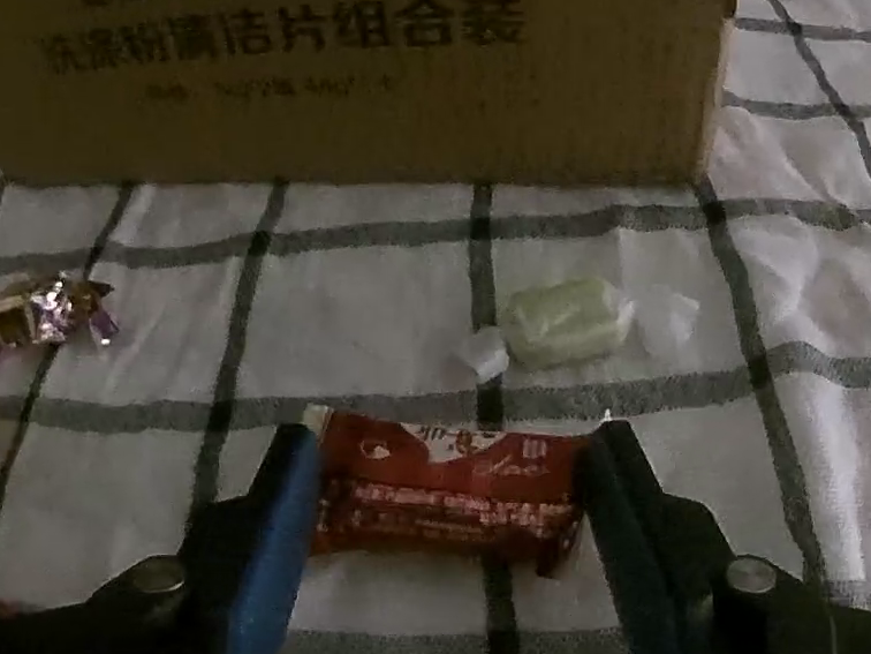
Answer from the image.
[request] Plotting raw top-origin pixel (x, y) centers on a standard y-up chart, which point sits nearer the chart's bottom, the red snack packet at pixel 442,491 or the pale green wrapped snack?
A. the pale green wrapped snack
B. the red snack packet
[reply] A.
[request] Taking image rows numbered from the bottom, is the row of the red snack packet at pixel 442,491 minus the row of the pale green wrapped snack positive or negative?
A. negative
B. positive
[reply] A.
